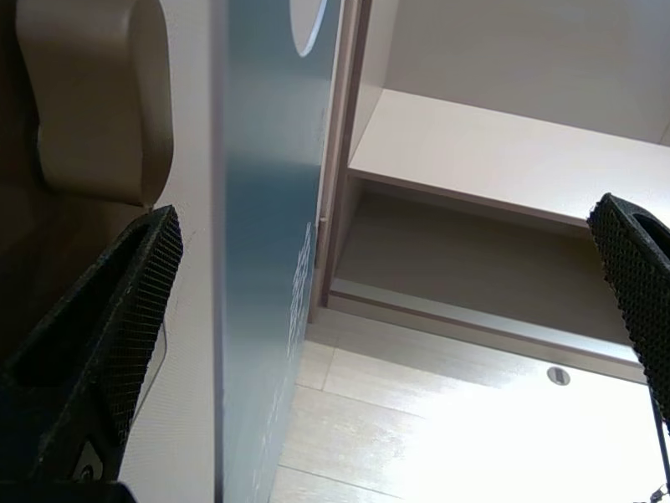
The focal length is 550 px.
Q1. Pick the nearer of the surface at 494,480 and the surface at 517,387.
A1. The surface at 494,480.

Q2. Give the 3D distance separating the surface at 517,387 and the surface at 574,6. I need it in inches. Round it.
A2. 35 inches.

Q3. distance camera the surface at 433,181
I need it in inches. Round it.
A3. 45 inches.

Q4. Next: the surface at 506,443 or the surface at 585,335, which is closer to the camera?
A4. The surface at 506,443.

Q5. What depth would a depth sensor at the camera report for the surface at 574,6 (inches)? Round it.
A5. 50 inches.

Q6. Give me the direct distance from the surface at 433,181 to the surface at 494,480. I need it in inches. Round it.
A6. 24 inches.

